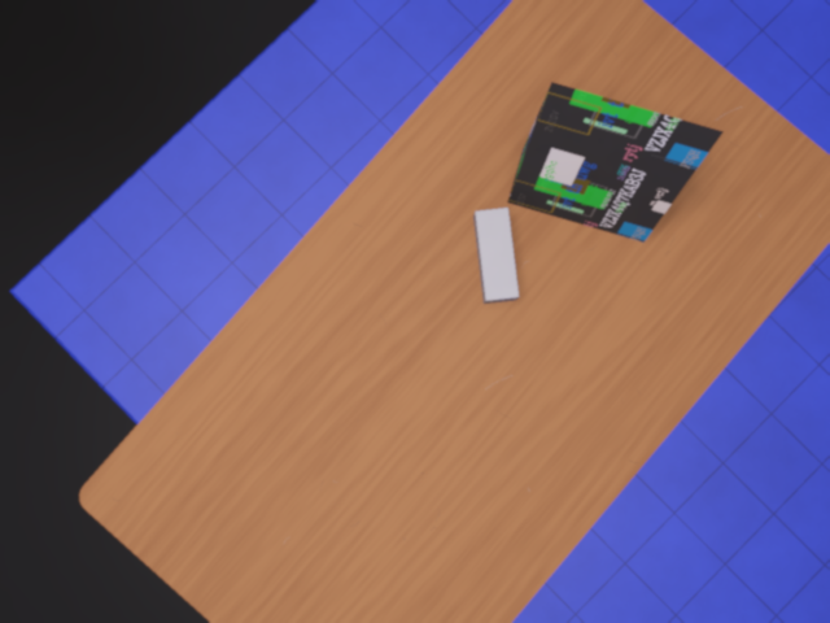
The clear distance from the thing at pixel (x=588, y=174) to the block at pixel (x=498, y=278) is 7 mm.
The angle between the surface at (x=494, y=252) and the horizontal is 0 deg.
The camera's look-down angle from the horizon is 85 deg.
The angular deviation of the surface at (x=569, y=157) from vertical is 15 deg.
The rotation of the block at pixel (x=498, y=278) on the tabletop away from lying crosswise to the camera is 84 deg.
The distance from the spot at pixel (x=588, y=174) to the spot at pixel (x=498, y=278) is 87 mm.
